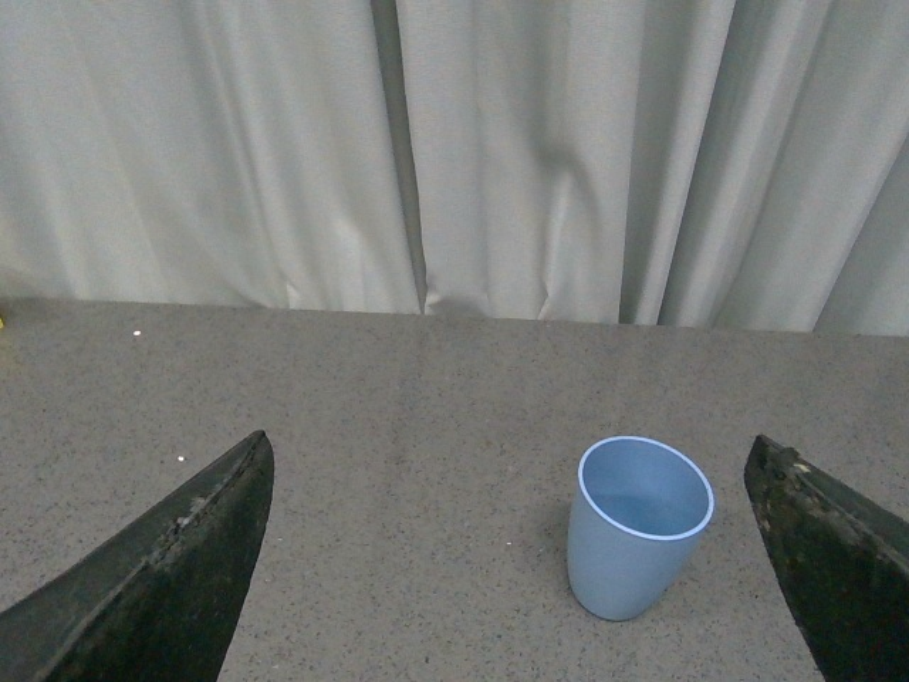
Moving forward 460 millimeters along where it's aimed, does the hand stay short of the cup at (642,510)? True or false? false
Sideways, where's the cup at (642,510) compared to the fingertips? 11.5 centimeters right, more or less.
